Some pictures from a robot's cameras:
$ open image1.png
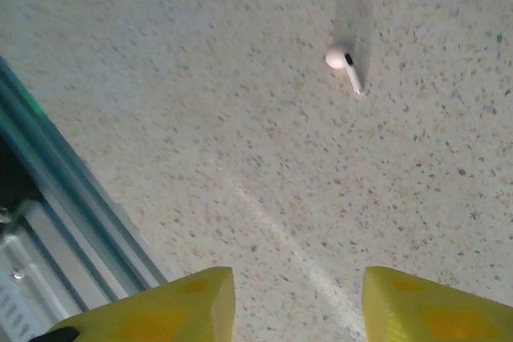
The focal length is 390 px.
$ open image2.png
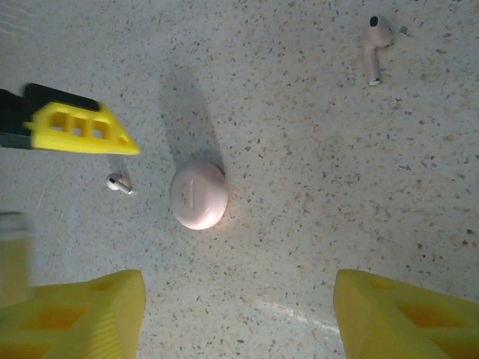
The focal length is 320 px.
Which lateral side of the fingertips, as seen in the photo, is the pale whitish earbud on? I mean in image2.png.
Right.

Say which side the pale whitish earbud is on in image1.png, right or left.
Right.

